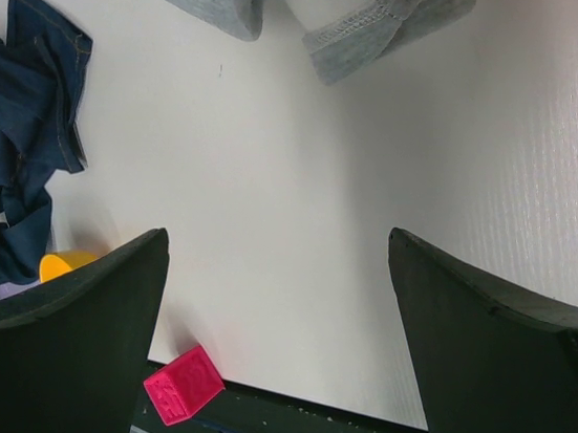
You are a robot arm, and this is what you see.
estimated width of the cube at (183, 386) - 7.9 cm
real distance the denim at (3, 168) to the cube at (183, 386) - 34.8 cm
range to the cube at (183, 386) - 43.1 cm
